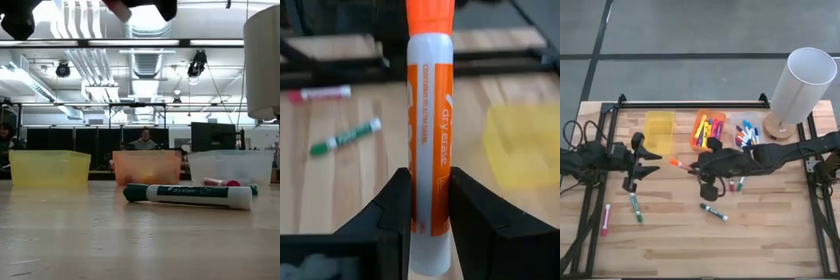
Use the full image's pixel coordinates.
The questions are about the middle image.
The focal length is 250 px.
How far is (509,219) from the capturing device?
0.217 ft

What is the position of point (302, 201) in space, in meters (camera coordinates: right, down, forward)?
(-0.171, 0.090, 0.360)

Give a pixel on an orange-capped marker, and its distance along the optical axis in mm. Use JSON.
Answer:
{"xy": [429, 117], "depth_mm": 93}

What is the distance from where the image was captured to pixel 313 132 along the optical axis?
0.439m

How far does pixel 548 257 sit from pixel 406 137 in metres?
0.407

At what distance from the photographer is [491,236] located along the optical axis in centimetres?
6.4

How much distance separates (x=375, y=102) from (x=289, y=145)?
0.175m

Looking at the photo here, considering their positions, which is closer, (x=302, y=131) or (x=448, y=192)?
(x=448, y=192)

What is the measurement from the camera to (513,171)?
1.167 feet

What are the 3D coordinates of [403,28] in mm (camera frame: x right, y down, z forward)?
(-29, -189, 425)

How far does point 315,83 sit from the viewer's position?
50.0 cm

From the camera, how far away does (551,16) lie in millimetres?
2584

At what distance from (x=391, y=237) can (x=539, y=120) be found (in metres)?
0.462

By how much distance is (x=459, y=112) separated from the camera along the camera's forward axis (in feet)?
1.622

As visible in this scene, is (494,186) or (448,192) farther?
(494,186)

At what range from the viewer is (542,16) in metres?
2.572

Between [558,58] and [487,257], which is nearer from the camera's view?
[487,257]
